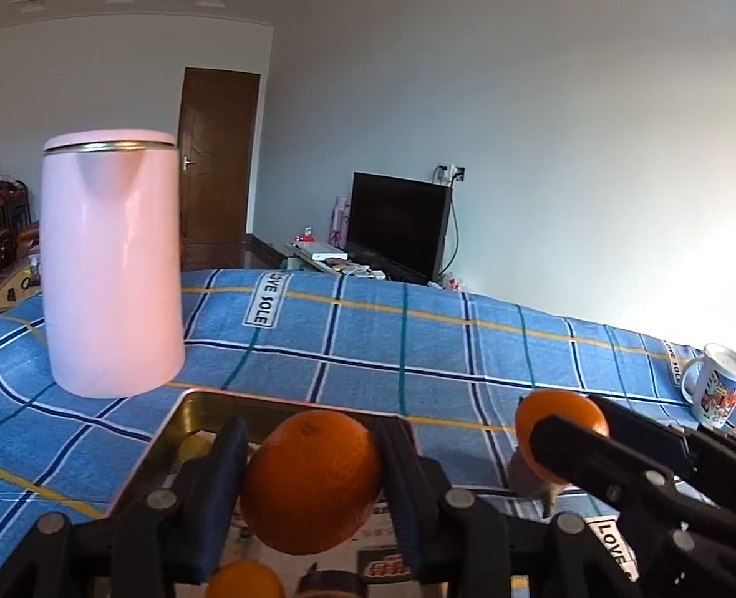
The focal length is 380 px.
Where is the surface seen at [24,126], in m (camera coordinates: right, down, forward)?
(-3.333, -1.889, 2.364)

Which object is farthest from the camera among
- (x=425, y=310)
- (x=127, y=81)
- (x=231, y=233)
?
(x=231, y=233)

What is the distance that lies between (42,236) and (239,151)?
4290 millimetres

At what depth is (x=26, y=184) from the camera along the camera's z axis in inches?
101.68

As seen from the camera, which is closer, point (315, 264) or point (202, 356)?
point (202, 356)

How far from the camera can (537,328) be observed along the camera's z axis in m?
0.456

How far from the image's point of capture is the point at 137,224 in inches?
9.55

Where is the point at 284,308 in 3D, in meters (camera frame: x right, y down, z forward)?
(-0.092, 0.011, 0.414)

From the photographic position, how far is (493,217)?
161.2 cm

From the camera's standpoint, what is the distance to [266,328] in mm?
395

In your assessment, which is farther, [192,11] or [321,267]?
[192,11]

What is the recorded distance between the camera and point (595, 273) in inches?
48.41

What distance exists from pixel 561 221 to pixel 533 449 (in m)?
1.448

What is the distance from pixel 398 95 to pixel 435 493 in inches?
92.58

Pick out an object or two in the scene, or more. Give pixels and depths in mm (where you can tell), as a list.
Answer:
- printed mug [715, 384]
- tall pink kettle [113, 265]: 237 mm
- open metal tin [198, 403]: 226 mm
- blue checked tablecloth [385, 340]: 407 mm

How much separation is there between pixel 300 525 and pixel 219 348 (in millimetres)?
311

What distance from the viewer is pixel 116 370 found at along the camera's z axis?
256 mm

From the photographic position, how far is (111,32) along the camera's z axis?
8.458ft
